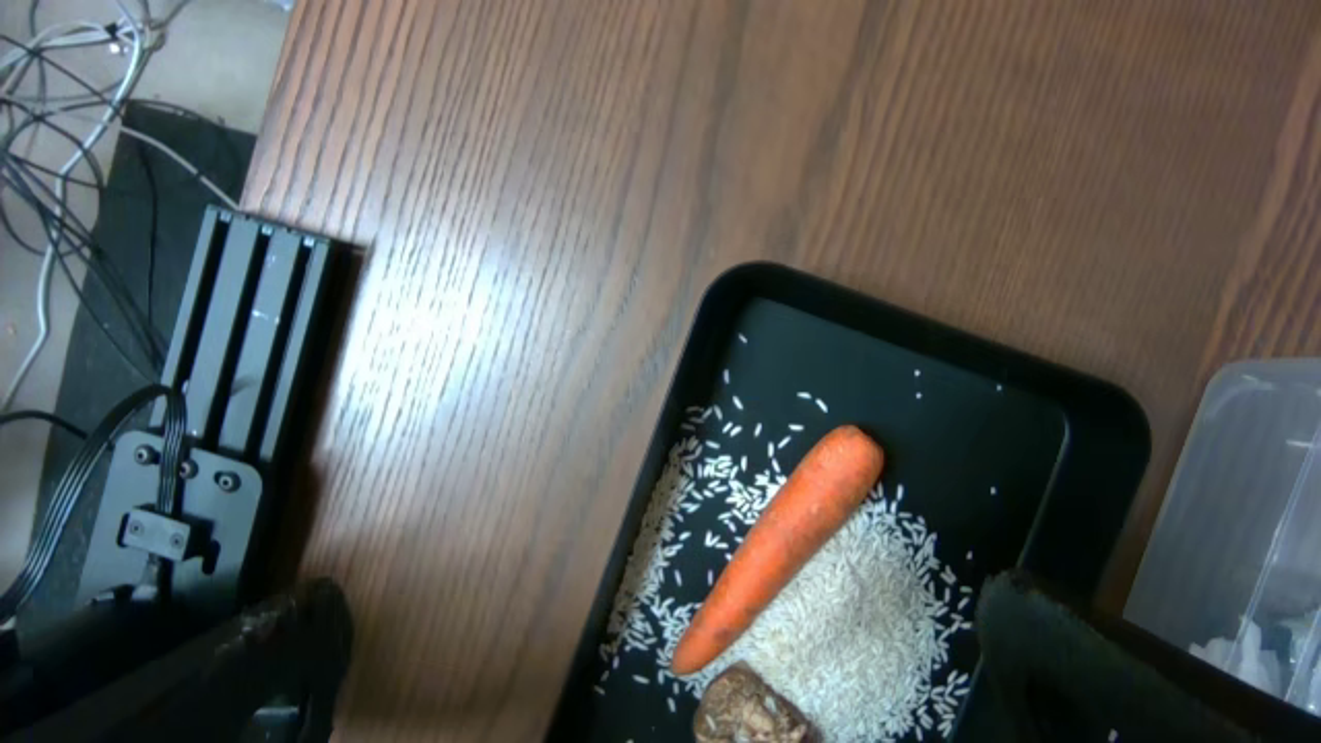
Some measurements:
Input: Next, the distance between the black tray at x=1016, y=440 and the carrot at x=822, y=494. Give it in m.
Output: I get 0.097 meters.
Input: How wide does the hand have to open to take the carrot in m?
Output: Roughly 0.026 meters.
Input: please estimate depth for the black tray
Give it in m.
Output: Maybe 0.298 meters.
